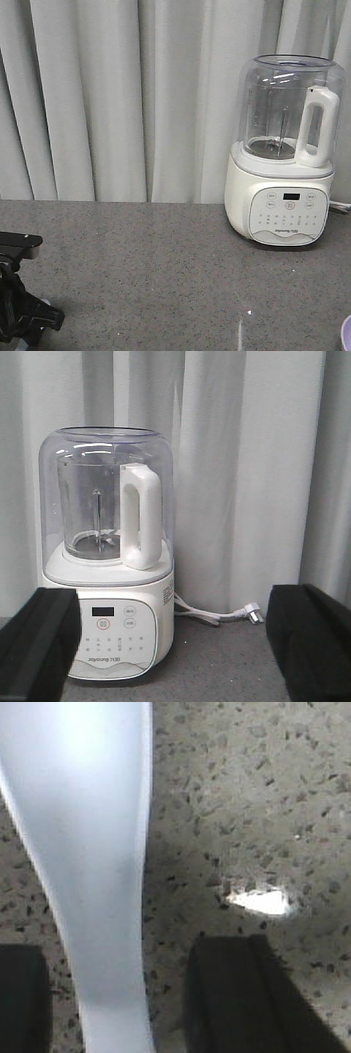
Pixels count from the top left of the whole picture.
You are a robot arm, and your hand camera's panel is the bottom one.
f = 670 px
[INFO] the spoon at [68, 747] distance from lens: 0.14 metres
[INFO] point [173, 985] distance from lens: 0.17 metres
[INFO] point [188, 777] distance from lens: 0.16 metres
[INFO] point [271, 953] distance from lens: 0.11 metres
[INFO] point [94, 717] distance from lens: 0.14 metres
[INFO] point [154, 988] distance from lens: 0.17 metres
